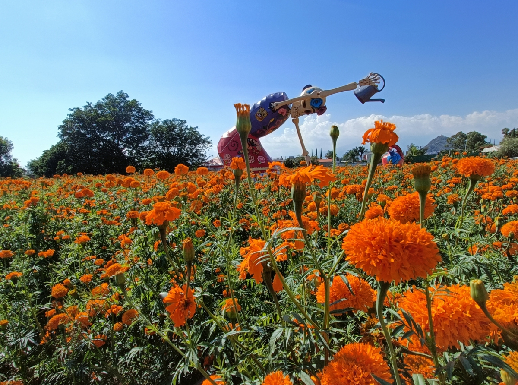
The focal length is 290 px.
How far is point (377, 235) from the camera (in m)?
0.292
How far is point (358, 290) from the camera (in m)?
0.393
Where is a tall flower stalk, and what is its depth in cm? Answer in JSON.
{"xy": [377, 150], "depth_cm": 36.9}
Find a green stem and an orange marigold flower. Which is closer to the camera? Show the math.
Green stem: at (326, 315), depth ≈ 34.5 cm
Orange marigold flower: at (390, 250), depth ≈ 29.1 cm
Depths: 29.1 < 34.5
Closer: orange marigold flower
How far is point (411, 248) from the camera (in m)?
0.292
